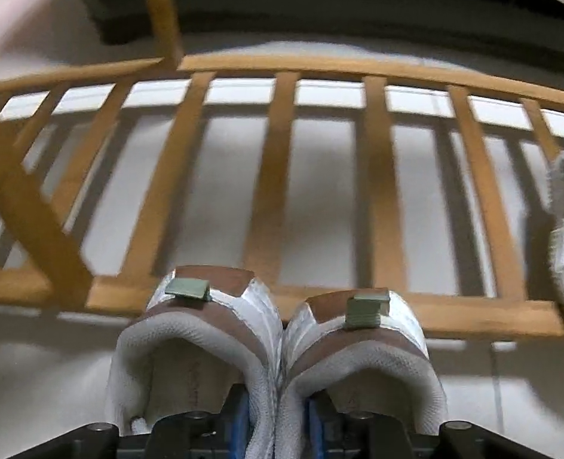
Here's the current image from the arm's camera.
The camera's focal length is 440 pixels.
71 centimeters: is the spot at (x=549, y=66) farther than that from the camera? Answer: no
Estimate how far the spot at (x=460, y=218) lies from the spot at (x=180, y=158) in the physical scene. (in centimetres) Number only. Answer: 19.5
What's the camera's distance to the spot at (x=58, y=276) (centimetres)? Number only. Answer: 19.1
For this photo, is the spot at (x=160, y=443) or the spot at (x=20, y=367) closer to the camera? Answer: spot at (x=160, y=443)
